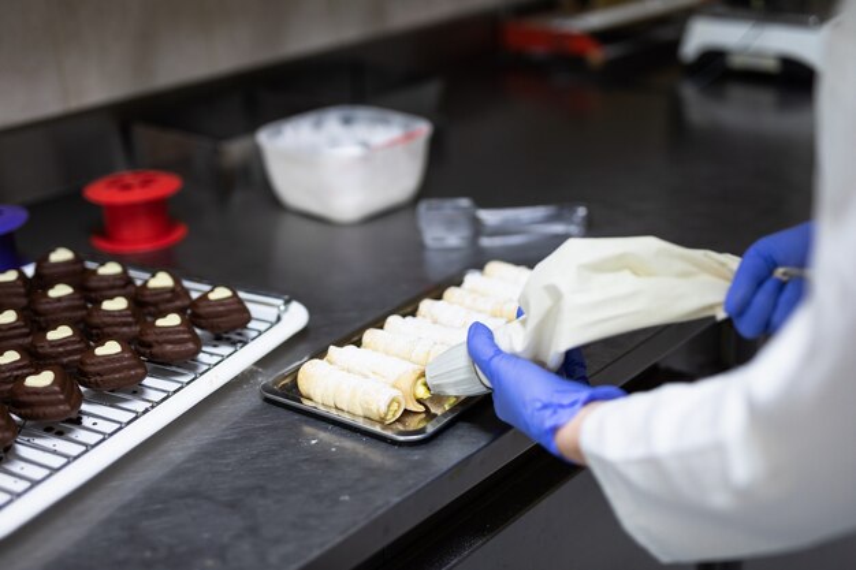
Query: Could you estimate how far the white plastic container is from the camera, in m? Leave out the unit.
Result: 2.06
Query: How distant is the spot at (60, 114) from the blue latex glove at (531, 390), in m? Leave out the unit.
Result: 1.01
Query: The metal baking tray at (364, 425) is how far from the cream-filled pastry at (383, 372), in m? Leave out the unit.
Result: 0.07
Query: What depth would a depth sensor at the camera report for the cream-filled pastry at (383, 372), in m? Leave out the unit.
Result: 1.63
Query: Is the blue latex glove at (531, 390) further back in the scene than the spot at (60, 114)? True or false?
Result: false
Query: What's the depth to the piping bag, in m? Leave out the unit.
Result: 1.51
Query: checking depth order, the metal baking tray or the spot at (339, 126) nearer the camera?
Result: metal baking tray
